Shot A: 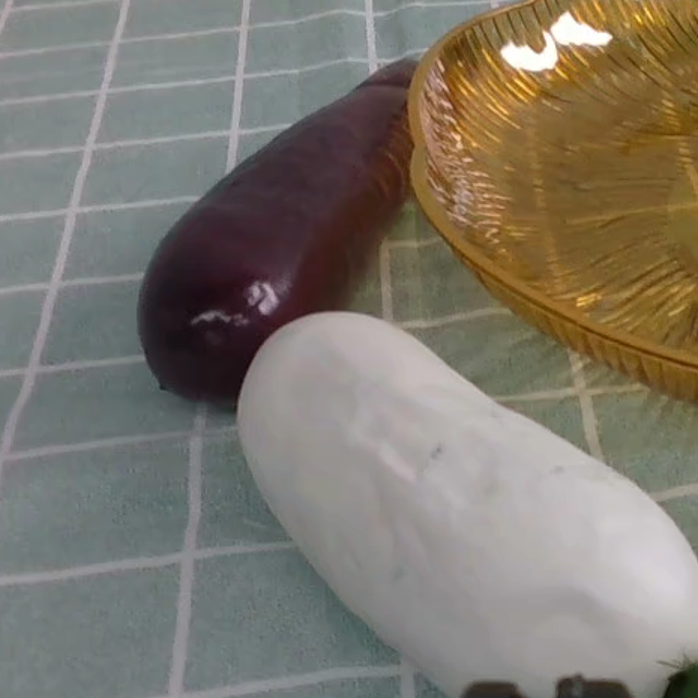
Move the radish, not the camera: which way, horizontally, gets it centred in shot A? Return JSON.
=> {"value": "left"}
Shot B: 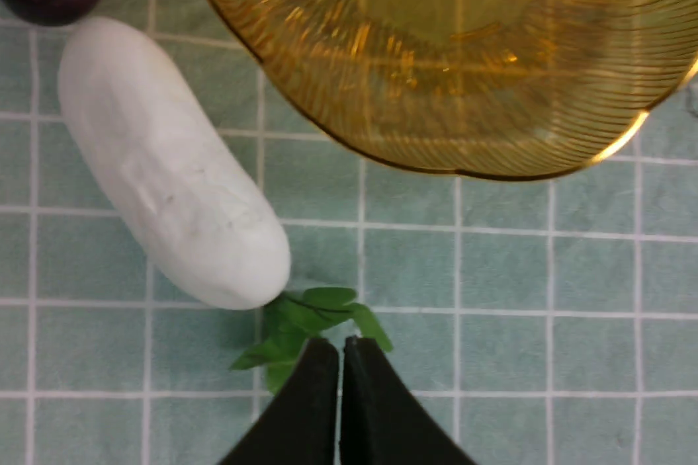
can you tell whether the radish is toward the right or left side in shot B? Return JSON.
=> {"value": "left"}
